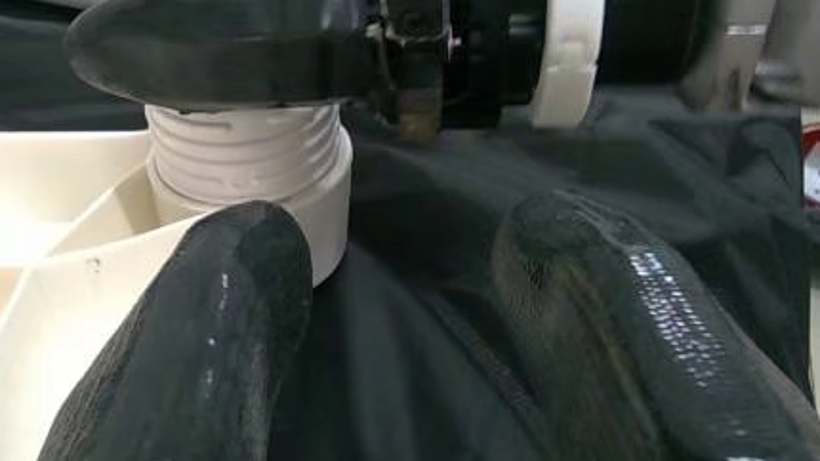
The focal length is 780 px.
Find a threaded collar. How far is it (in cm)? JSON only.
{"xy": [243, 149], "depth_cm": 16.5}
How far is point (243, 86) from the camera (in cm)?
13.9
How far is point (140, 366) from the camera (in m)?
0.064
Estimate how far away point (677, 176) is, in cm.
24.2
